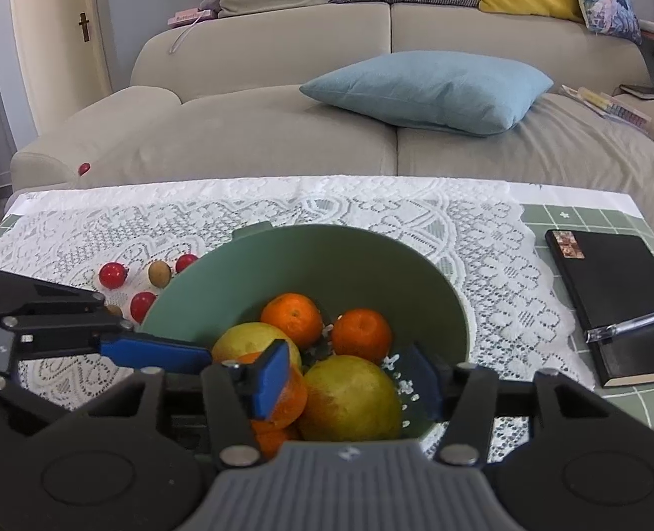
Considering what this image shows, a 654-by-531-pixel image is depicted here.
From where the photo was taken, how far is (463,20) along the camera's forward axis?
37.39 inches

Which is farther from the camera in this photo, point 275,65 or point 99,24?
point 99,24

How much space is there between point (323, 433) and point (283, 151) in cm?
53.7

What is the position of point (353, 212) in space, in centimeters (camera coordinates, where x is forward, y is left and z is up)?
(45.0, -3.2, 6.5)

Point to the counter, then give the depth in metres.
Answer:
(530, 272), 0.337 metres

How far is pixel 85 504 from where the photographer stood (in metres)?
0.038

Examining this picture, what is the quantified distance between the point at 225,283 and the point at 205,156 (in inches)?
17.89

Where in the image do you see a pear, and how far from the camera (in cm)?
(350, 400), 18.7 cm

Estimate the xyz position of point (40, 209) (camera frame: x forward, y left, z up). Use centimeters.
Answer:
(58.6, 58.2, 10.9)

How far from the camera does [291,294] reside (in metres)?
0.283

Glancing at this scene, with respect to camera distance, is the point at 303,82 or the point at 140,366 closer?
the point at 140,366

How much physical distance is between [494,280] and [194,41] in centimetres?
129.4

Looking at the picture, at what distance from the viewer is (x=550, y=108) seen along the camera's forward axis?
71.4cm

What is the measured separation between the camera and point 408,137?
656 mm

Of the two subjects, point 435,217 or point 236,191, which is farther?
point 236,191

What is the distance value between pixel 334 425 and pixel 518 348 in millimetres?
174

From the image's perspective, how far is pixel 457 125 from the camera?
59.9cm

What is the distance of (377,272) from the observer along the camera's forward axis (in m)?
0.270

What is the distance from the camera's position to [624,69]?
0.867 metres
